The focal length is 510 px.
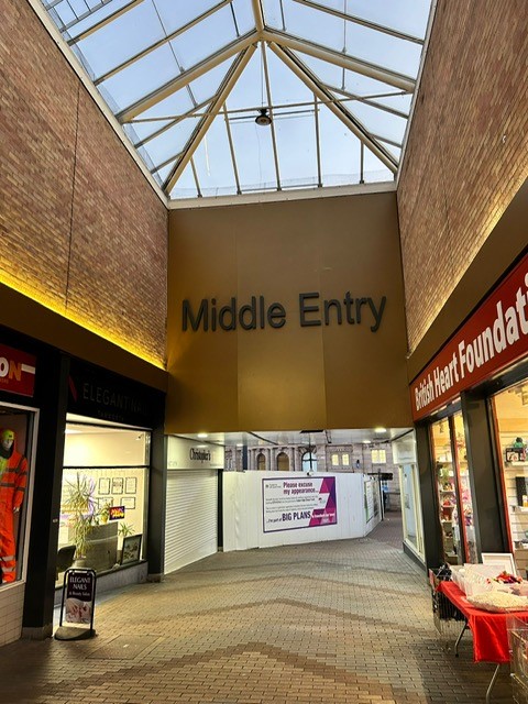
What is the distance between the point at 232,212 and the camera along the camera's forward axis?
495 inches

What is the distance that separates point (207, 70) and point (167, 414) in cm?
740

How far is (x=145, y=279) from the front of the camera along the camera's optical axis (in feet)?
36.7

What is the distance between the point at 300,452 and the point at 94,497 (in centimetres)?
3355

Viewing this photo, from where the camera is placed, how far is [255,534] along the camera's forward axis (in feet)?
48.0

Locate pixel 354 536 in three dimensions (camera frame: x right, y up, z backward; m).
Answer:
(3.02, -6.13, -17.12)

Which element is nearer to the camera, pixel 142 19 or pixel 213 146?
pixel 142 19

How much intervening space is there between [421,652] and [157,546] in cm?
606

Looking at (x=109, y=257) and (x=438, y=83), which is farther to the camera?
(x=109, y=257)

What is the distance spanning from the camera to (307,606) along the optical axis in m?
8.06

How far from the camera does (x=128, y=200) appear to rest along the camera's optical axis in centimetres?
1047

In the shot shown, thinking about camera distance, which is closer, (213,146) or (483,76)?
(483,76)

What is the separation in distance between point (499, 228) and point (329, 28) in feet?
24.7

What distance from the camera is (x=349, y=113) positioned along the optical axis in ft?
39.5

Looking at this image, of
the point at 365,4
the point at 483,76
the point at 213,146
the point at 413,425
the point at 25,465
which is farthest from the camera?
the point at 213,146

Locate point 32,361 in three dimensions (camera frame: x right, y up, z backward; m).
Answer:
(-3.24, -0.13, -7.21)

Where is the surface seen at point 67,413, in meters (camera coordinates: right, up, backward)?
(-3.07, -0.95, -8.04)

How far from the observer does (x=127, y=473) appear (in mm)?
10258

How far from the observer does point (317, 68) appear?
1127cm

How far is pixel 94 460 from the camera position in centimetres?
948

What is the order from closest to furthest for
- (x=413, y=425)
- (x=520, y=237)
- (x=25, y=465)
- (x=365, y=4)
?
(x=520, y=237), (x=25, y=465), (x=365, y=4), (x=413, y=425)

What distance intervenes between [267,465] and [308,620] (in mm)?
36267

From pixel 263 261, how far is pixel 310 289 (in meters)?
1.33
